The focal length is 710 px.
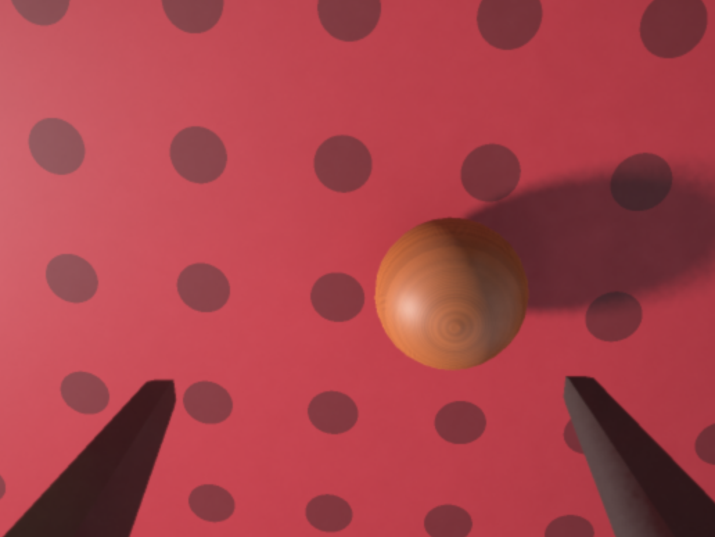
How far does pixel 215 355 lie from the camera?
0.728 feet

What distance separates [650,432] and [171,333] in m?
0.153

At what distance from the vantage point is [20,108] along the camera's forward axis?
19.6cm

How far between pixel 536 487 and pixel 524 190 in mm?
101

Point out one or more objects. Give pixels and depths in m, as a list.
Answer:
- ball [452,293]: 0.167 m

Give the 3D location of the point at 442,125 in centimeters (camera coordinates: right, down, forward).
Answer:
(2.3, -3.8, 19.0)

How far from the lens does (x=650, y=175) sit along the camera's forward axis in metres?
0.192

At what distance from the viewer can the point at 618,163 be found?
0.627ft

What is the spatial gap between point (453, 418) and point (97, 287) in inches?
4.63

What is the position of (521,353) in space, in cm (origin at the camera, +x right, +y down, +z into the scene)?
(5.0, 2.6, 21.5)

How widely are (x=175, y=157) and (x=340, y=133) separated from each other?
0.047 m

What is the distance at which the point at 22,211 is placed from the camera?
208mm

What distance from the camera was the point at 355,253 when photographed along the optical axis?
206mm

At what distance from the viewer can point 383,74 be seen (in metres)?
0.186

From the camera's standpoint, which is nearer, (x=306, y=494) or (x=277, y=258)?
(x=277, y=258)

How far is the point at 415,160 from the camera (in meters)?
0.194

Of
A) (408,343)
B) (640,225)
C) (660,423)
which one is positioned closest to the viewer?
(408,343)

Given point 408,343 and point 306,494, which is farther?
point 306,494
